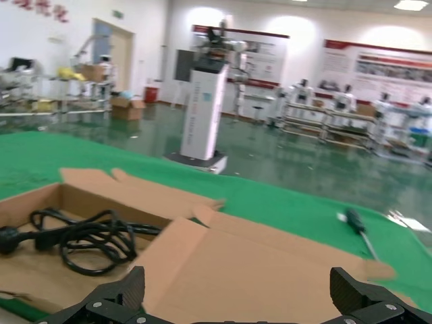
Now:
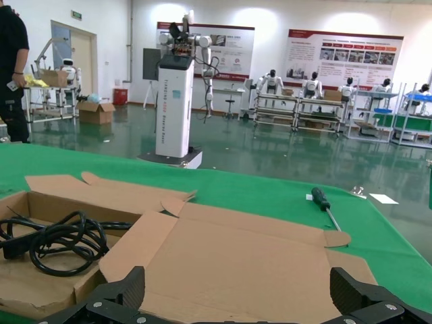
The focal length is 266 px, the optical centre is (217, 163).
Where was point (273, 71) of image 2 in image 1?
[304, 80]
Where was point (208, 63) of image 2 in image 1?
[241, 68]
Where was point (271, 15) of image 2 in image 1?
[308, 24]
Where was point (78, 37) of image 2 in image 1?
[117, 35]
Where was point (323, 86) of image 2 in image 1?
[356, 100]
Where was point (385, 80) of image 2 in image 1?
[423, 98]
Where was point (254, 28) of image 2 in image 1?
[289, 37]
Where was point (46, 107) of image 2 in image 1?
[81, 100]
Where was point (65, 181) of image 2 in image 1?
[96, 176]
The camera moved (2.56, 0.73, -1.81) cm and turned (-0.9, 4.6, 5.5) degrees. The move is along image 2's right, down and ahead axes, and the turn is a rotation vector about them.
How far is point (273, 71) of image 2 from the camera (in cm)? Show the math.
In image 1: (304, 80)
Lens distortion: small
With the camera's turn undone = (304, 80) rotated by (0.9, -4.6, -5.5) degrees = (273, 70)
Disparity in y = 70 - 71 = -1 px, too small to triangulate
Estimated depth ≈ 607.0 cm
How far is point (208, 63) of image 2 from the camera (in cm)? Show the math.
In image 1: (241, 68)
Lens distortion: small
With the camera's turn undone = (241, 68) rotated by (0.9, -4.6, -5.5) degrees = (210, 63)
Disparity in x = 210 - 208 = 2 px, too small to triangulate
Estimated depth ≈ 267.4 cm
